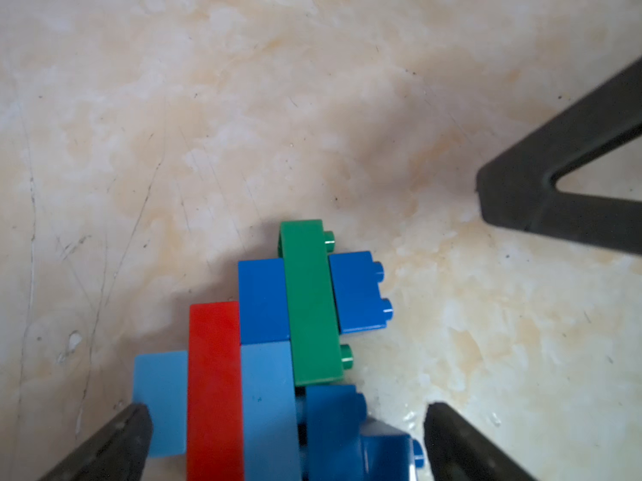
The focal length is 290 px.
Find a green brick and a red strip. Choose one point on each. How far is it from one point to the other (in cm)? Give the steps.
Green brick: at (322, 360), depth ~ 11.0 cm
Red strip: at (214, 360), depth ~ 10.7 cm
Difference across the image ~ 4.1 cm
Depth difference = 11.0 - 10.7 = 0.3 cm
Total distance = sqrt(difference across the image**2 + depth difference**2) = sqrt(4.1**2 + 0.3**2) = 4.1 cm
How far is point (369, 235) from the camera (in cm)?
16.3
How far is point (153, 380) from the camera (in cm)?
10.4
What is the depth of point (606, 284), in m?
0.17
